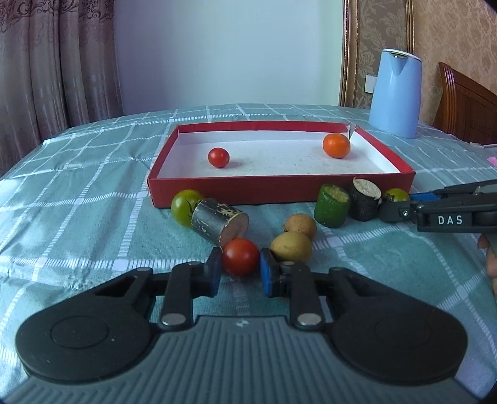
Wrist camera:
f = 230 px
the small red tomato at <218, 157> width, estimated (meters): 0.027
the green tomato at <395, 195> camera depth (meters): 0.199
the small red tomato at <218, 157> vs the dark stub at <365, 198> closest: dark stub
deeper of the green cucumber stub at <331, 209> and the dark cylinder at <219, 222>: green cucumber stub
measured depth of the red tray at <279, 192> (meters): 0.224
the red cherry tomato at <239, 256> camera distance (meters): 0.140
